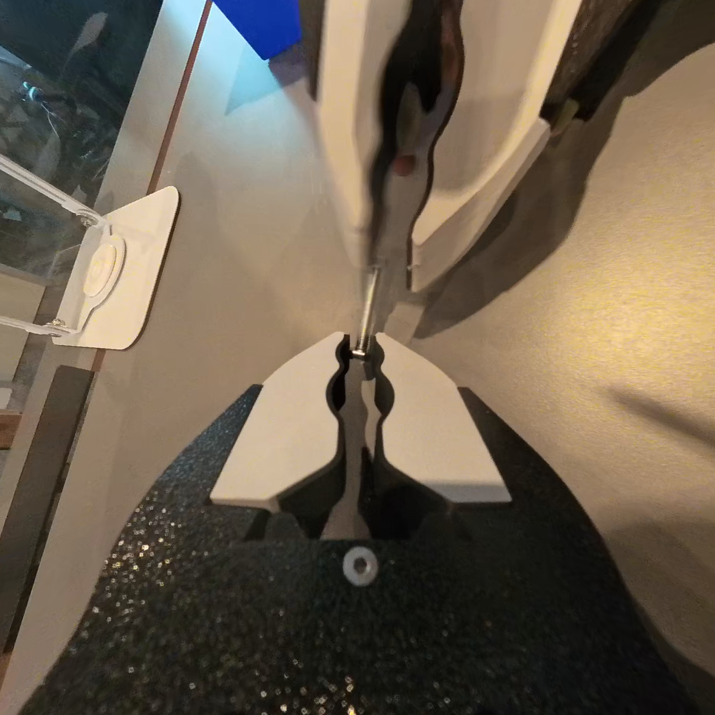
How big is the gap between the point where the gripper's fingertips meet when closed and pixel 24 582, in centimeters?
39.3

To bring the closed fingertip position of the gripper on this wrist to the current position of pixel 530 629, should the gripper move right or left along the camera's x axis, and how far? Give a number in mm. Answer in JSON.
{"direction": "right", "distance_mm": 24}

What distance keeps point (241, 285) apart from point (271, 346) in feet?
0.200

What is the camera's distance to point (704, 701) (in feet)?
0.252

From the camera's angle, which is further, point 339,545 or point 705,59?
point 705,59

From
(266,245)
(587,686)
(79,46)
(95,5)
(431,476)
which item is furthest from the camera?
(95,5)

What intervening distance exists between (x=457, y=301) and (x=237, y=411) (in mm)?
100

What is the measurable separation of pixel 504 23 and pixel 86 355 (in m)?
0.415

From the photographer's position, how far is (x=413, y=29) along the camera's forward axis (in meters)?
0.083

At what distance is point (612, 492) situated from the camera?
0.094m

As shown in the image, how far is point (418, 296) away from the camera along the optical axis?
14.3 centimetres

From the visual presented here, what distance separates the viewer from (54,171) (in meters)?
2.197

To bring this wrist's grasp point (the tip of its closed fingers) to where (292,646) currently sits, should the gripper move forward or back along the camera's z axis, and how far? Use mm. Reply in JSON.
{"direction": "back", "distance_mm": 103}

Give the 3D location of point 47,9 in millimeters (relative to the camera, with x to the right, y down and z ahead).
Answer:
(-725, -816, 702)

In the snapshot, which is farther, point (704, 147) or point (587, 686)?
point (704, 147)

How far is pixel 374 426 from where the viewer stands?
0.460 ft

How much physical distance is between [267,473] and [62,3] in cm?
128.6

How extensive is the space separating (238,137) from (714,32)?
290mm

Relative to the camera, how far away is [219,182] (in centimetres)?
26.3

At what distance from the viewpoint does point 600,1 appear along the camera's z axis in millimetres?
61

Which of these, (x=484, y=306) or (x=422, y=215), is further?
(x=484, y=306)

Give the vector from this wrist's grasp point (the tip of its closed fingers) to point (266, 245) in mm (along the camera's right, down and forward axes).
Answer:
(-65, -70, 66)

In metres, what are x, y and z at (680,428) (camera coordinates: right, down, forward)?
(0.097, 0.021, 0.090)

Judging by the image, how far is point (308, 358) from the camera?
0.108 m

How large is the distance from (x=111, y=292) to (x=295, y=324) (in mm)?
262

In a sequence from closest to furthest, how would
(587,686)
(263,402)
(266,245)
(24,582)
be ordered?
(587,686) → (263,402) → (266,245) → (24,582)

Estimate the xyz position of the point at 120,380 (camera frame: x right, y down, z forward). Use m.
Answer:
(-0.213, 0.021, 0.269)
